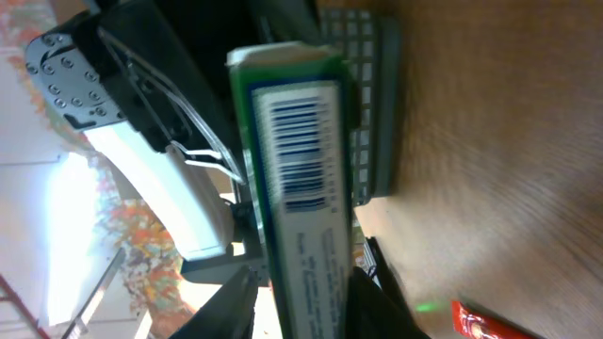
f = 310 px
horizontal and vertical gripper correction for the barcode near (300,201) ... 0.1 centimeters to the right, 3.7 centimeters up
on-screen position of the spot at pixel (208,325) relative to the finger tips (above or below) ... below
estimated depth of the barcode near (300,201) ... 6.7 centimeters
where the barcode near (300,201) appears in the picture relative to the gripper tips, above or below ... above
